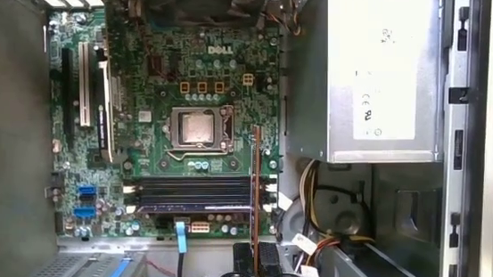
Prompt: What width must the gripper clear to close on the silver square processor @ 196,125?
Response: 1.3 inches

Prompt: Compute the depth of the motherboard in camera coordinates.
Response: 15.0 inches

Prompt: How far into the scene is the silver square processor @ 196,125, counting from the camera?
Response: 14.8 inches

